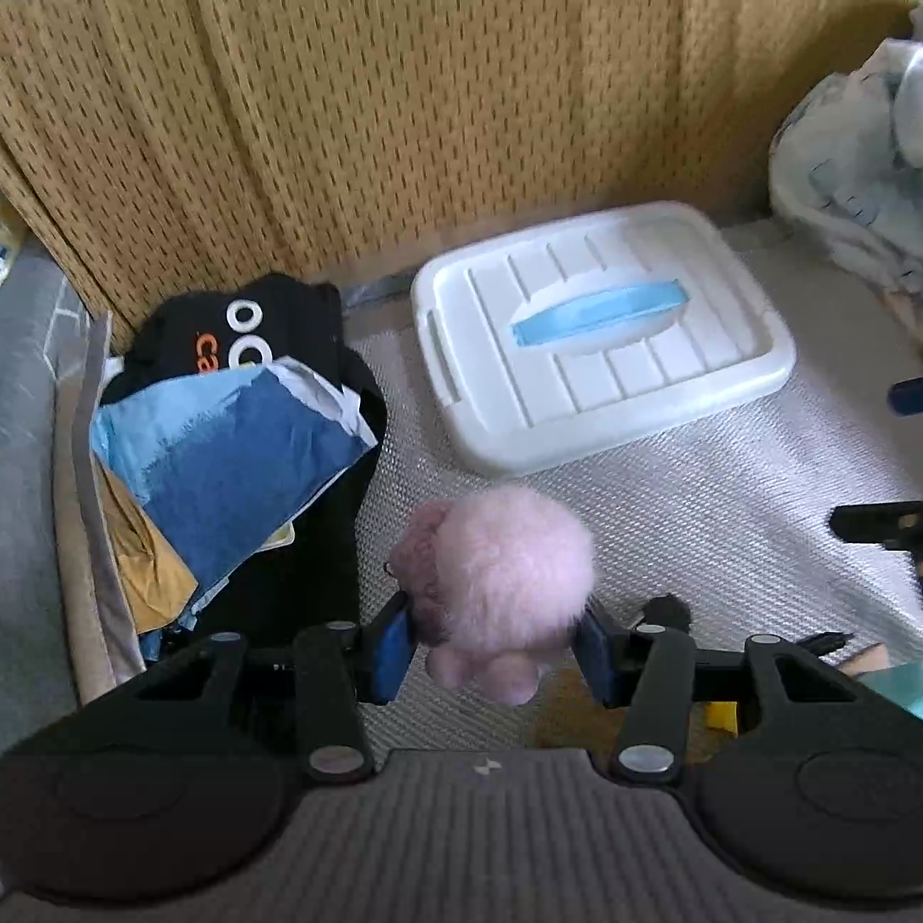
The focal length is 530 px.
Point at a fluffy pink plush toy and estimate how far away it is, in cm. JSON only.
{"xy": [498, 569], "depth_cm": 12.6}
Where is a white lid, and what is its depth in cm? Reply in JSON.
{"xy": [557, 398], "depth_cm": 34.6}
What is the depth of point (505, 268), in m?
0.393
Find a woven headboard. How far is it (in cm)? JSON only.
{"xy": [175, 145], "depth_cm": 26.9}
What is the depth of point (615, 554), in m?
0.318
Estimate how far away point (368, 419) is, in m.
0.354
